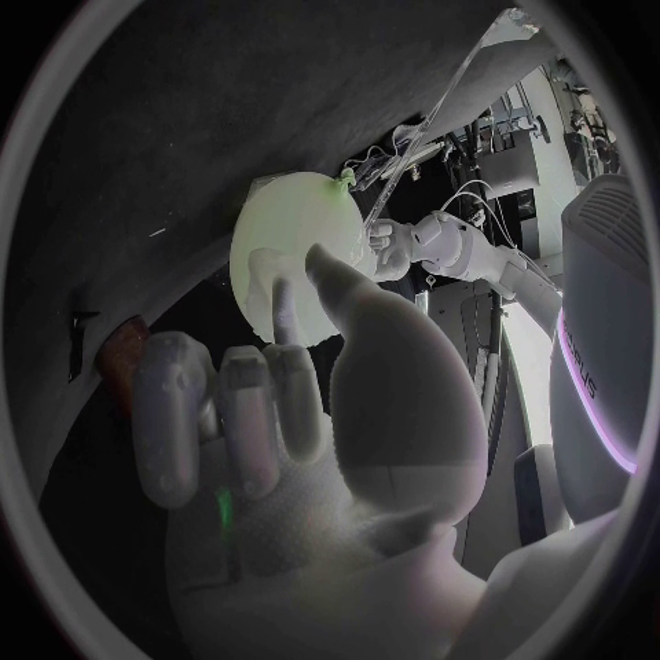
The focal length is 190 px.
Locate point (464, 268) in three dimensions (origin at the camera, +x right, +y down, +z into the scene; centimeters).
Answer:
(30.7, -10.7, 33.3)

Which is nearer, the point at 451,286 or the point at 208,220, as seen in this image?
the point at 208,220

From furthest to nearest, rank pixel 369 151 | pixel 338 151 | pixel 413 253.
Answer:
pixel 413 253, pixel 369 151, pixel 338 151

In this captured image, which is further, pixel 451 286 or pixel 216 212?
pixel 451 286

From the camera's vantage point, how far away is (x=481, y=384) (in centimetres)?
53.9

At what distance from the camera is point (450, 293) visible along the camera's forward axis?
2115mm

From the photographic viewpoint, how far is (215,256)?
264mm

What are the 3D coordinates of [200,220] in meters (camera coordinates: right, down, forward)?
(-0.116, -0.081, 0.139)

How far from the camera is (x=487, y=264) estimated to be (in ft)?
1.13

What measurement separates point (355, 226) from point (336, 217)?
1.9 cm

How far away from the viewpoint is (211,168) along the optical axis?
91 millimetres

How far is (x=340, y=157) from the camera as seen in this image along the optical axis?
0.24m

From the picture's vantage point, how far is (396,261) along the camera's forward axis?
328 mm

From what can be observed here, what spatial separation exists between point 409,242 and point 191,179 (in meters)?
0.35

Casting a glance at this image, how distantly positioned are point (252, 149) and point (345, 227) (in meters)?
0.09

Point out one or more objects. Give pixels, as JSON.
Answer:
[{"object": "balloon", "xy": [275, 227]}]

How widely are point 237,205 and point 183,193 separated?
0.304 feet

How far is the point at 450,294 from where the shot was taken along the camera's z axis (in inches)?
82.61
